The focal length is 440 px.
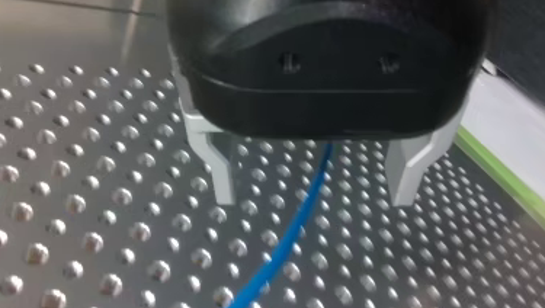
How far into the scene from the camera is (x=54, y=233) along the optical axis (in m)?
0.171

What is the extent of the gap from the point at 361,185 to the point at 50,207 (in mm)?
185

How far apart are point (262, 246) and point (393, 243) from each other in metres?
0.091

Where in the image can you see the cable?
(282, 249)

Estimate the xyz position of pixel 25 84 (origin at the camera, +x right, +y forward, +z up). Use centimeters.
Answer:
(-12.3, 22.5, 3.4)

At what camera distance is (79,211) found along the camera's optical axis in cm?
18.3

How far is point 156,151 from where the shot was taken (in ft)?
0.747

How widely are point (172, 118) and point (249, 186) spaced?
6.1cm

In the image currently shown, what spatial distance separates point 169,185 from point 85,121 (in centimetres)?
5.3

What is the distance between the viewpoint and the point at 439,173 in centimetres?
35.3

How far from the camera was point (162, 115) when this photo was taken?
251 mm

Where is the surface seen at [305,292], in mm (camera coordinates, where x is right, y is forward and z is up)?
(16, 203, -65)

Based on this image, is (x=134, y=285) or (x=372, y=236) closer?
(x=134, y=285)

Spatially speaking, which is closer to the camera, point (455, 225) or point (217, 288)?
point (217, 288)

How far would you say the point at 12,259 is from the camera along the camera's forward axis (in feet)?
0.513

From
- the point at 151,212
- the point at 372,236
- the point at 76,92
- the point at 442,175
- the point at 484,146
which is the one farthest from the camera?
the point at 484,146

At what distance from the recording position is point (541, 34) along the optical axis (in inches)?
25.50

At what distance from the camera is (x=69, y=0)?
296 millimetres
